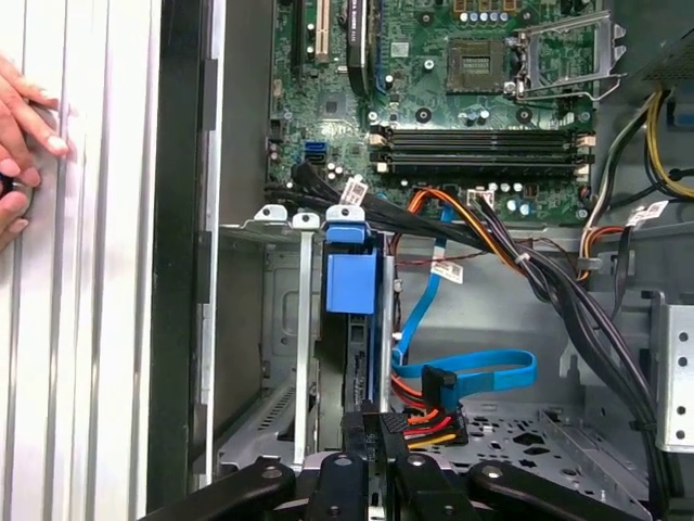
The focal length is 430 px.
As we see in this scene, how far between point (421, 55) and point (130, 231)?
0.934 feet

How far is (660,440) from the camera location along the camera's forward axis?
17.9 centimetres

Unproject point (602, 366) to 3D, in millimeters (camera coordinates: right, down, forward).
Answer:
(130, 50, 216)

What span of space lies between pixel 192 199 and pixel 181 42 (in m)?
0.069

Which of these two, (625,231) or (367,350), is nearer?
(367,350)

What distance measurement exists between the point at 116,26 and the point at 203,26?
26.2cm

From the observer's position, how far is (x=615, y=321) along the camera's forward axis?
0.257 m

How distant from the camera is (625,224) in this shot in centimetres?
32.1

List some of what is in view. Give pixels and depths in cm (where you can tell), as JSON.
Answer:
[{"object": "orange-yellow power plug", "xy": [425, 419]}, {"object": "blue data cable", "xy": [478, 375]}, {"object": "disk", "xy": [351, 284], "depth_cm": 19.5}]

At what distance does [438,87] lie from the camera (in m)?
0.330

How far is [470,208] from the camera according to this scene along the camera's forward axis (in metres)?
0.299

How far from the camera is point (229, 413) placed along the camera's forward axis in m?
0.254

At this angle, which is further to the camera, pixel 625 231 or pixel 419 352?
pixel 419 352

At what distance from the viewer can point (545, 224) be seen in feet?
1.060

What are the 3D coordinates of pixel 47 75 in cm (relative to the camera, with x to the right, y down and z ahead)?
(-27.0, -17.4, 38.5)

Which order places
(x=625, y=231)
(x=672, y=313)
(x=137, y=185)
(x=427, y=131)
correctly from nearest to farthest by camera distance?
1. (x=672, y=313)
2. (x=625, y=231)
3. (x=427, y=131)
4. (x=137, y=185)

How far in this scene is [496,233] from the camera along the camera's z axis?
27.5 centimetres

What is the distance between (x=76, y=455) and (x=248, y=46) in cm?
37.3
